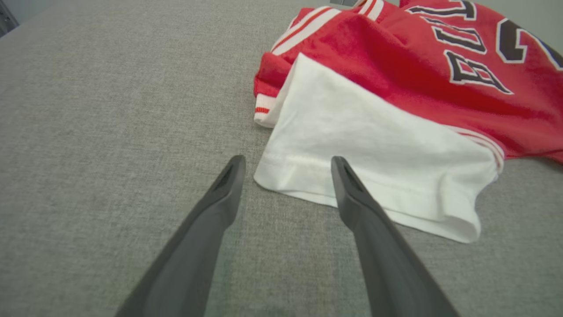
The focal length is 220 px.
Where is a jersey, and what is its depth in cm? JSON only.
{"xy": [438, 55], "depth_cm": 14.4}
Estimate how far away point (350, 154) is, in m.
0.12
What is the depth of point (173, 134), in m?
0.13
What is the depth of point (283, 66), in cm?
12.6
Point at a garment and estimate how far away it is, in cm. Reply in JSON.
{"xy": [425, 170], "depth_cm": 12.1}
